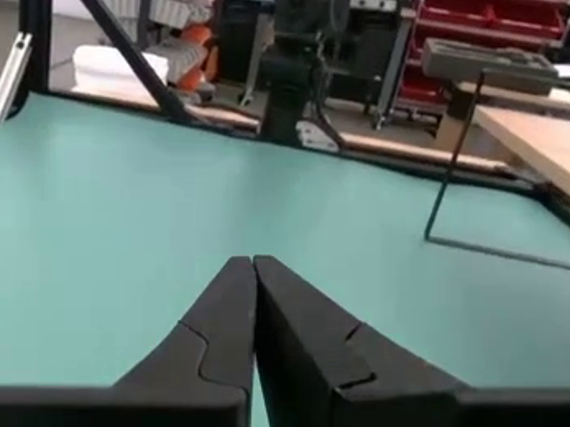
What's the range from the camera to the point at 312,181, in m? 0.673 m
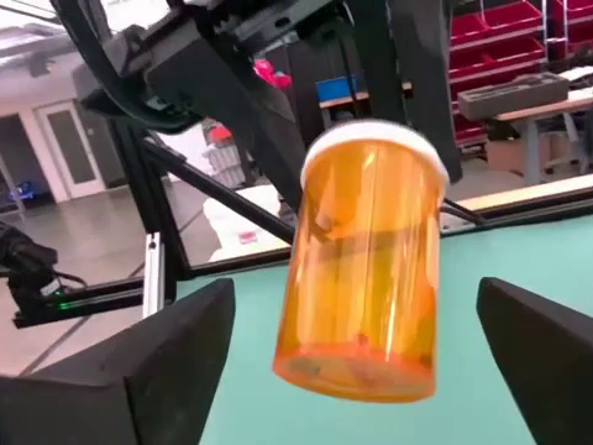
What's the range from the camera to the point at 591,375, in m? 0.065 m
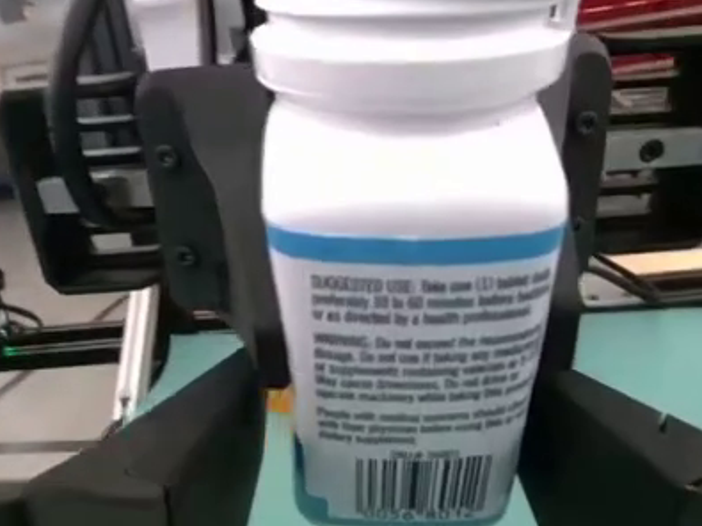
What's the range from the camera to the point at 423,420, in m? 0.080 m
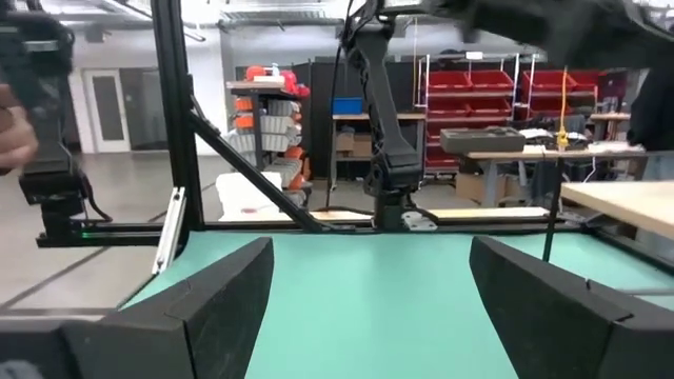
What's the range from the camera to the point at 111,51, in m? 4.191 m
